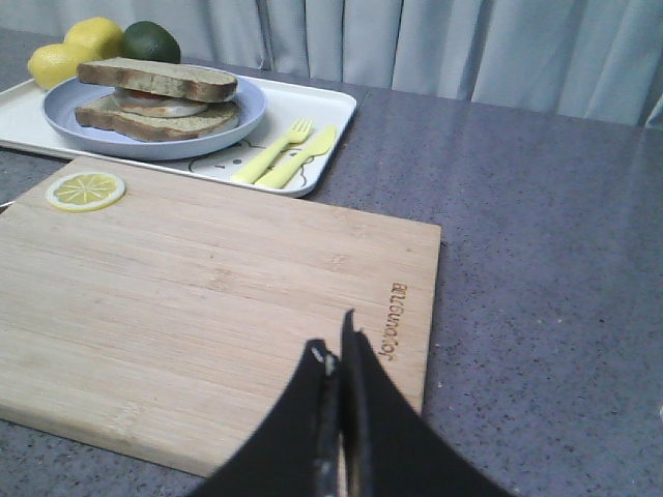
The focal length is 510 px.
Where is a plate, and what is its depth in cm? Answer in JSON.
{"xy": [69, 93], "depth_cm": 55.7}
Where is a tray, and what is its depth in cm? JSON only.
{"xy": [26, 132], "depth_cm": 52.9}
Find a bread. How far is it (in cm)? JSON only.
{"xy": [102, 114], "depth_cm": 51.7}
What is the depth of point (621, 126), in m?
0.673
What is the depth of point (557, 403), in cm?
30.3
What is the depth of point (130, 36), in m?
0.632
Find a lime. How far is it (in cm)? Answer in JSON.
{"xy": [146, 40], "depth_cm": 62.7}
